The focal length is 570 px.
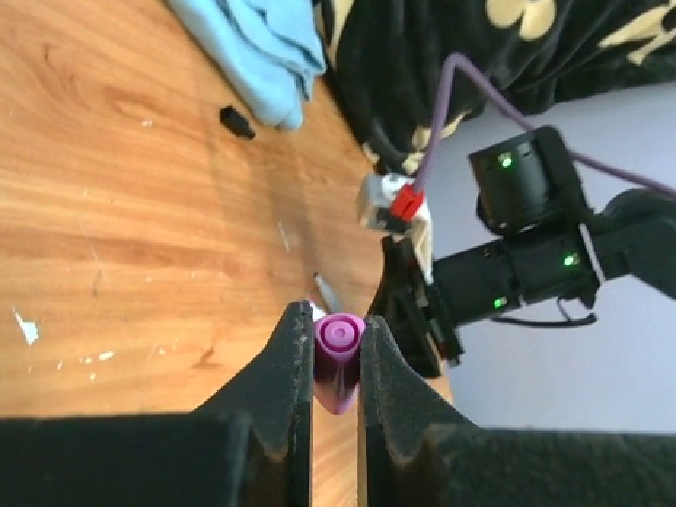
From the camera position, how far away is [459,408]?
32.93 inches

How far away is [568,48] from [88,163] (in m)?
0.559

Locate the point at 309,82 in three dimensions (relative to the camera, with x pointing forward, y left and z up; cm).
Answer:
(53.5, 2.7, 16.1)

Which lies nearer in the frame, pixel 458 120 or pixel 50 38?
pixel 50 38

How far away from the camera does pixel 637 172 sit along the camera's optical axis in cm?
75.7

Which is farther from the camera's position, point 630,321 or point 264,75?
point 630,321

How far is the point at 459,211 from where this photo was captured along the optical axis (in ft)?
2.787

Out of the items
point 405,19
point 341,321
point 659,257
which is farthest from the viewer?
point 405,19

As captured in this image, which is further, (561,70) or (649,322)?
(649,322)

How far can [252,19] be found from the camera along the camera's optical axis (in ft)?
1.540

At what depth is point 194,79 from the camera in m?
0.417

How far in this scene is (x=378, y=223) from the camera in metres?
0.397

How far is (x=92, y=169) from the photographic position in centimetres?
29.9

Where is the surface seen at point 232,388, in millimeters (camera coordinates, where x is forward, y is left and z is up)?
(91, 17, -21)

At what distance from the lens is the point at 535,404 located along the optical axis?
2.621ft

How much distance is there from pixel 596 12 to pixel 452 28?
0.522ft

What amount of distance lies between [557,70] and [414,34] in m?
0.194

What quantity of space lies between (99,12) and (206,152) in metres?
0.109

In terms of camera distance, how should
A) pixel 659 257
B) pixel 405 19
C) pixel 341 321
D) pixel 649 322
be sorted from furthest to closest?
pixel 649 322, pixel 405 19, pixel 659 257, pixel 341 321

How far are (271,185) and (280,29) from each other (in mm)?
142

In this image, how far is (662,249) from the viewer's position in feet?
1.248

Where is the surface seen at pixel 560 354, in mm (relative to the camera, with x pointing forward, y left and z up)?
(790, -310, -141)

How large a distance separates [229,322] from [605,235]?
0.859ft
